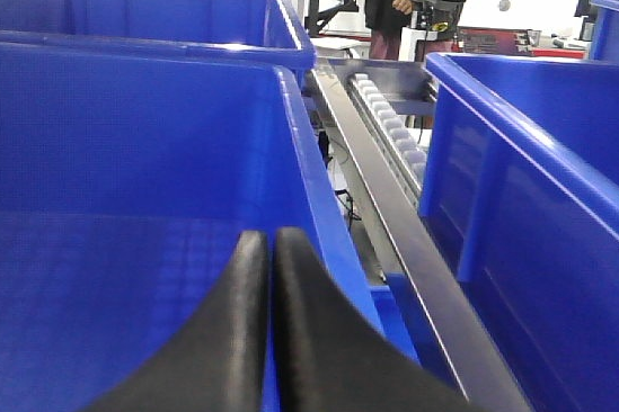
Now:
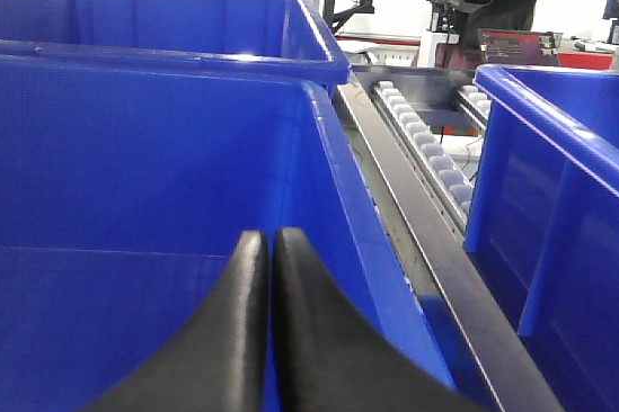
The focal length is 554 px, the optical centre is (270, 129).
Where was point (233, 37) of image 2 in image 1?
[219, 30]
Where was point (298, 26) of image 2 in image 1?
[276, 20]
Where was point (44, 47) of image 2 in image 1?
[50, 37]
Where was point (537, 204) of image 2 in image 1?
[473, 169]
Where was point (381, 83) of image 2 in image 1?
[357, 76]
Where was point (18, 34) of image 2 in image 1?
[20, 28]
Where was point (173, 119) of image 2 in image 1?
[162, 99]
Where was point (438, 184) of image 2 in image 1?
[402, 163]
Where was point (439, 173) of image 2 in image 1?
[404, 154]
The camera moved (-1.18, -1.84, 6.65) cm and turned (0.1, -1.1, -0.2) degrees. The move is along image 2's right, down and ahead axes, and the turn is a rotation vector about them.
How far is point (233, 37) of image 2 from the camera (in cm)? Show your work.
In image 1: (219, 30)
Lens distortion: small
With the camera's turn undone = (219, 30) rotated by (-0.1, 1.1, 0.2) degrees = (230, 31)
Shift in y = 31 - 37 = -6 px, too small to triangulate
Estimated depth ~ 87.1 cm
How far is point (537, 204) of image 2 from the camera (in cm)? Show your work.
In image 1: (473, 169)
Lens distortion: small
With the camera's turn undone = (473, 169) rotated by (-0.1, 1.1, 0.2) degrees = (485, 171)
Shift in x = 485 - 537 = -52 px
Pixels from centre = 485 - 270 = 215 px
Depth = (focal length * move right - pixels from centre * move ahead) / shift = (554 * (-1.18) - 215 * 6.65) / (-52) = (-653.72 - 1429.75) / (-52) = -2083.47 / (-52) = 40.1 cm
